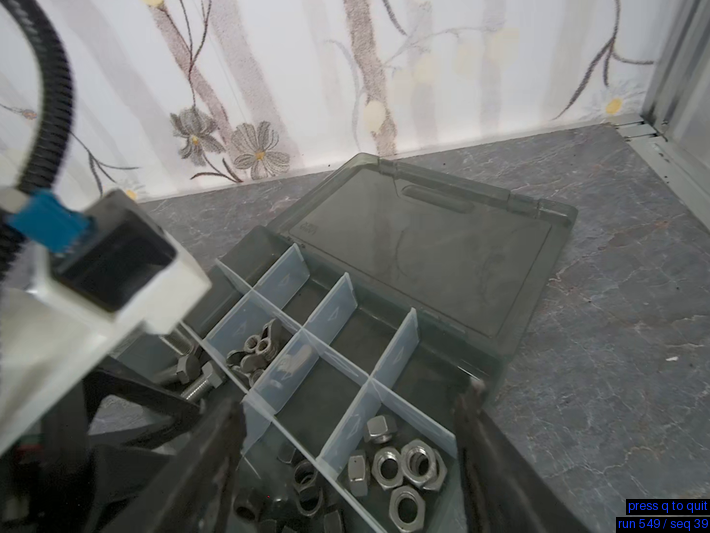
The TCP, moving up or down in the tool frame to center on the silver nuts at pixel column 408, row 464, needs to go 15 cm down.
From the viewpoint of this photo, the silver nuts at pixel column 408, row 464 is 23 cm away.
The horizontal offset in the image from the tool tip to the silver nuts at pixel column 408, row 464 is 5 cm to the right.
